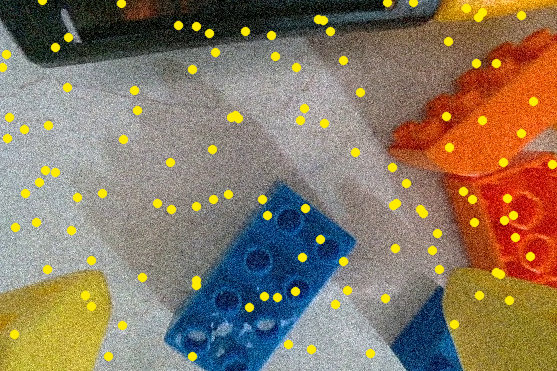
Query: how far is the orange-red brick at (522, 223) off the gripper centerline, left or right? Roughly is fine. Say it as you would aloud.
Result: Right: nine centimetres.
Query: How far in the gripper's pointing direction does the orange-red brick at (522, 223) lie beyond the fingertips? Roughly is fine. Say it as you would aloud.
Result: Four centimetres.
